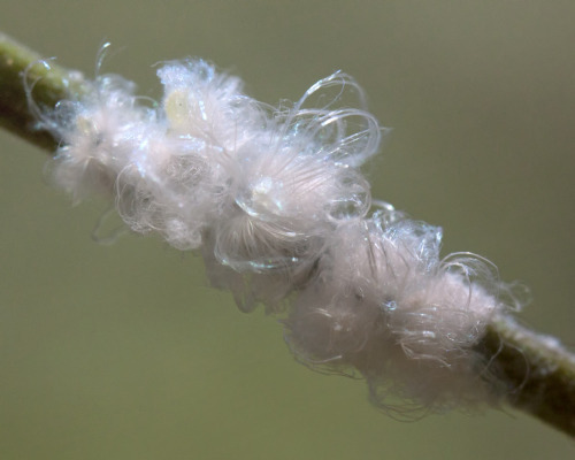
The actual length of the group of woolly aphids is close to two centimetres.
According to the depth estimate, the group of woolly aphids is three centimetres from the camera.
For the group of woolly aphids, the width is one centimetre.
